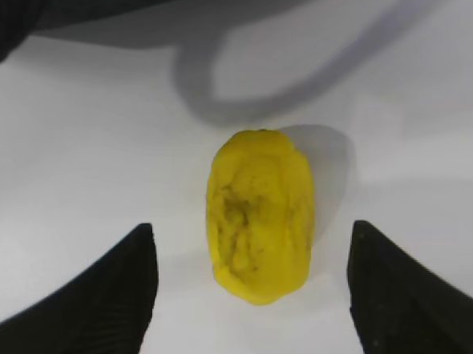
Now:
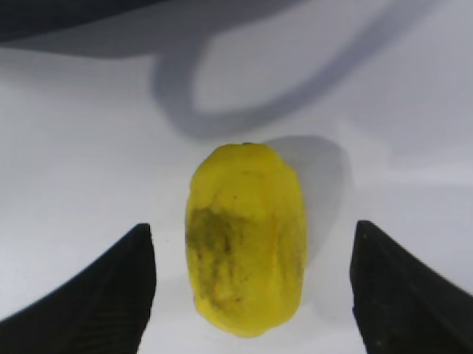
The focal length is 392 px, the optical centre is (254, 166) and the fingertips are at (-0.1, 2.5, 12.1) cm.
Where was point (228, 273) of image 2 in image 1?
[245, 245]
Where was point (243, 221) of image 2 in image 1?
[260, 198]
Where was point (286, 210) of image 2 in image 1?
[298, 190]
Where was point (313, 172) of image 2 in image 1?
[321, 158]
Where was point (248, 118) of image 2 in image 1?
[261, 107]
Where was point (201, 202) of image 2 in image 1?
[222, 180]
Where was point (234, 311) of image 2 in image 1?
[250, 280]
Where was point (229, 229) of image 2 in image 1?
[247, 206]
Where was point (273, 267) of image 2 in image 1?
[286, 240]
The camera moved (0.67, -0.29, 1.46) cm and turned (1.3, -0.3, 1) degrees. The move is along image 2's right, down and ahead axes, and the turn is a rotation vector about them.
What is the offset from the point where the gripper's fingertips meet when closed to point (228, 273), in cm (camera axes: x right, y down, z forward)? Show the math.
Match in image 1: (245, 245)
Lens distortion: small
Corrected for the turn = (245, 245) rotated by (-1.3, 0.3, -1) degrees = (248, 254)
Shift in x = 248 - 228 = 20 px
Pixels from centre = 248 - 254 = -6 px
Depth = (focal length * move right - pixels from centre * move ahead) / shift = (392 * 0.67 - (-6) * 1.46) / 20 = (262.64 - (-8.76)) / 20 = 271.4 / 20 = 13.6 cm
Right of the camera = (x - centre x) * depth / focal length = (228 - 254) * 13.6 / 392 = -0.9 cm
Down from the camera = (y - centre y) * depth / focal length = (273 - 166) * 13.6 / 392 = 3.7 cm
Offset = (right, down, depth) - fingertips = (-0.9, 3.7, 13.6) - (-0.1, 2.5, 12.1) = (-0.8, 1.2, 1.5) cm
Between the fingers? maybe
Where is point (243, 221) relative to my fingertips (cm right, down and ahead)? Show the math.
Match in image 1: (260, 198)
Lens distortion: small
Corrected for the turn = (260, 198) rotated by (-1.3, 0.3, -1) degrees = (263, 207)
Shift in x = 263 - 243 = 20 px
Pixels from centre = 263 - 254 = 9 px
Depth = (focal length * move right - pixels from centre * move ahead) / shift = (392 * 0.67 - 9 * 1.46) / 20 = (262.64 - 13.14) / 20 = 249.5 / 20 = 12.5 cm
Right of the camera = (x - centre x) * depth / focal length = (243 - 254) * 12.5 / 392 = -0.4 cm
Down from the camera = (y - centre y) * depth / focal length = (221 - 166) * 12.5 / 392 = 1.8 cm
Offset = (right, down, depth) - fingertips = (-0.4, 1.8, 12.5) - (-0.1, 2.5, 12.1) = (-0.3, -0.7, 0.4) cm
Between the fingers? maybe
